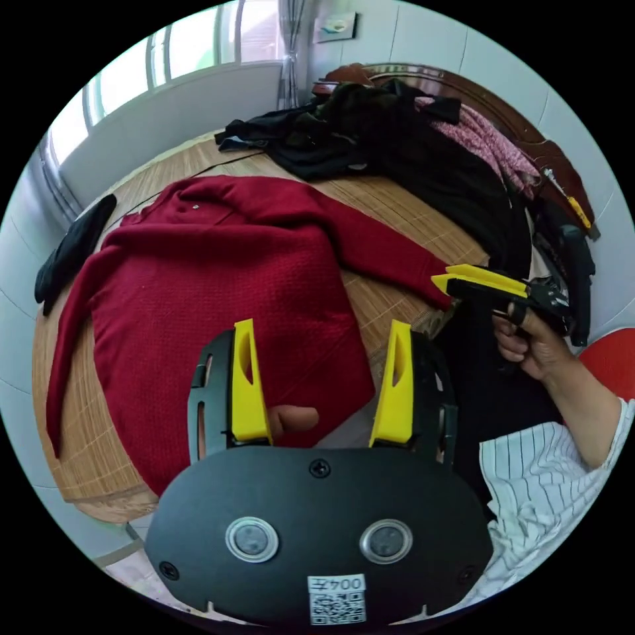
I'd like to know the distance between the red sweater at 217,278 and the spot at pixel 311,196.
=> My estimate is 20.5 cm.
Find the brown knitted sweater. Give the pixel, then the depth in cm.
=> I'd need a view that shows the brown knitted sweater, and this one doesn't.
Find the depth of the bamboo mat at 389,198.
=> It's 36.4 cm away.
